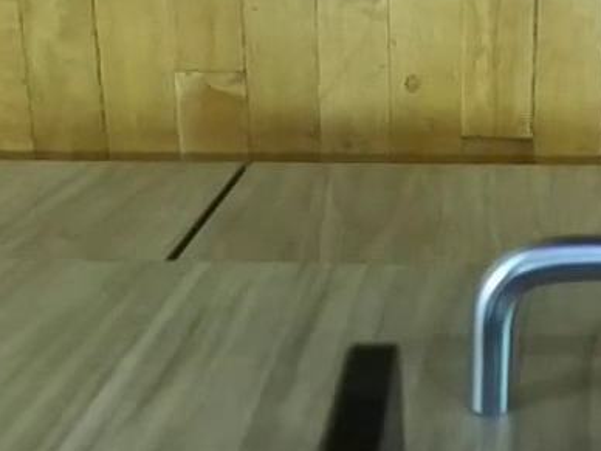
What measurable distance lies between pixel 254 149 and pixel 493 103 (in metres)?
0.190

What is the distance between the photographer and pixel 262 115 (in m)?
0.902

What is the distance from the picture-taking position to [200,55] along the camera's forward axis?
0.898 metres

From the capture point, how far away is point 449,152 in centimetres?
88.7

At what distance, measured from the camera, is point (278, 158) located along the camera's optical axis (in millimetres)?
923

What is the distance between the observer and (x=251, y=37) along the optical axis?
889 millimetres

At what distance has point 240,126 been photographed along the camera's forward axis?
906 mm

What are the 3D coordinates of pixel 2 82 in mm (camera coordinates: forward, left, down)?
(929, 224, -109)

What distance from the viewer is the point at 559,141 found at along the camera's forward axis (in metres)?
0.871

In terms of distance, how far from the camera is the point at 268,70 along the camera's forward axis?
89.2 cm

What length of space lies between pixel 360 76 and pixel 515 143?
130 mm

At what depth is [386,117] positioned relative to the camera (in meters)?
0.886

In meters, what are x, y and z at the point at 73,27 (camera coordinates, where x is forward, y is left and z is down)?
(0.910, 0.167, -0.150)

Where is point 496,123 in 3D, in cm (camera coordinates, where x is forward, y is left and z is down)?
(87.4, -15.2, -8.0)
